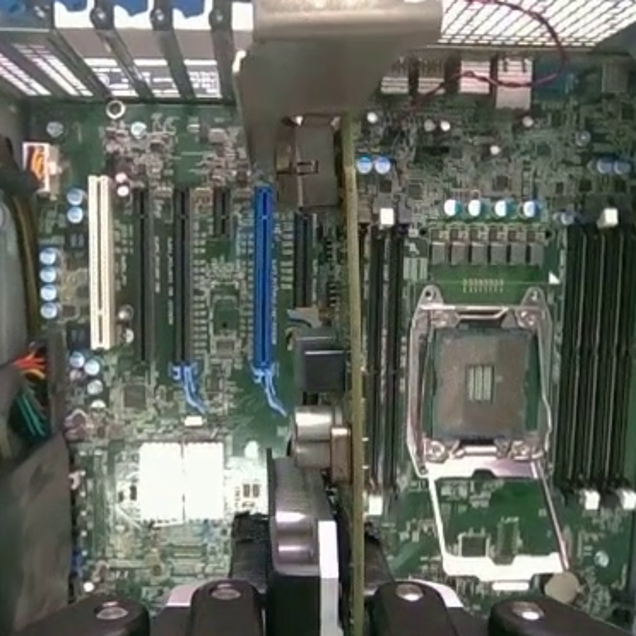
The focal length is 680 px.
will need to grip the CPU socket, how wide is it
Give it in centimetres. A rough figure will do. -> 7 centimetres.
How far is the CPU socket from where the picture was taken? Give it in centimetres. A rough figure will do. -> 36 centimetres.
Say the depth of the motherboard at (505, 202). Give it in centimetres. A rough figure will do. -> 34 centimetres.
